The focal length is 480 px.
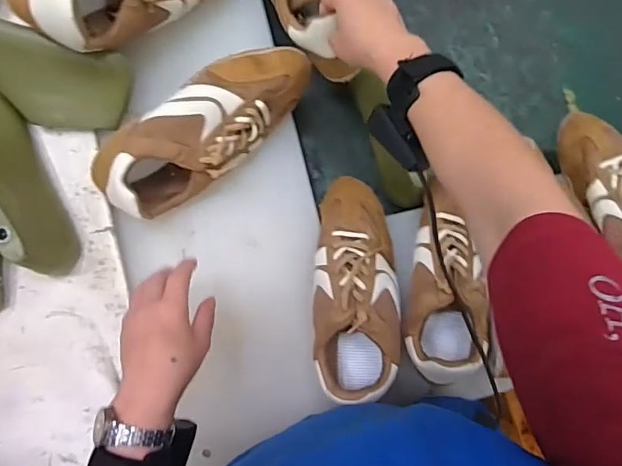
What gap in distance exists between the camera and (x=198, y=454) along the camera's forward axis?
54.4 centimetres

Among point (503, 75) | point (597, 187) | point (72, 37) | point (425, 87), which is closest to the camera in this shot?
point (425, 87)

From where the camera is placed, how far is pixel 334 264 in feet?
1.72

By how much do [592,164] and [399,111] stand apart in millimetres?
297

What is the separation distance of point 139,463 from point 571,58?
0.72 meters

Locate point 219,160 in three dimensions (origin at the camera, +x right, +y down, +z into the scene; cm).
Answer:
(-9.4, -7.4, 52.0)

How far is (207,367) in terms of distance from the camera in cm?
56.6

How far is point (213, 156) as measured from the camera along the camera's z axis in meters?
0.52

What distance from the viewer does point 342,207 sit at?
0.55 meters

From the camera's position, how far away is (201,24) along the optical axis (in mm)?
615

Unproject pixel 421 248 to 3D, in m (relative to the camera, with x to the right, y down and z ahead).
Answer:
(0.124, 0.018, 0.533)

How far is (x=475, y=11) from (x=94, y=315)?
24.79 inches

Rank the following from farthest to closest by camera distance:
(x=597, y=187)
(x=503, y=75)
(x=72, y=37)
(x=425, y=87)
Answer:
(x=503, y=75), (x=597, y=187), (x=72, y=37), (x=425, y=87)

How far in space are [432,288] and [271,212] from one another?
205mm

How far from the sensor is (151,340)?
16.04 inches

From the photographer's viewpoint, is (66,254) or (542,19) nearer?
(66,254)

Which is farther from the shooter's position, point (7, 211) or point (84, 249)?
point (84, 249)

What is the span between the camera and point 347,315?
498mm

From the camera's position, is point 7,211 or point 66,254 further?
point 66,254

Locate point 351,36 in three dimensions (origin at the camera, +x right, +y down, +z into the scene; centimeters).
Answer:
(3.9, -17.9, 45.6)

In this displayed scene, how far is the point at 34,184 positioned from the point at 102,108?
0.11 m

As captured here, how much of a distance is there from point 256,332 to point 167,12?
0.37m

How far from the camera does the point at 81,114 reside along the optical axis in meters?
0.56
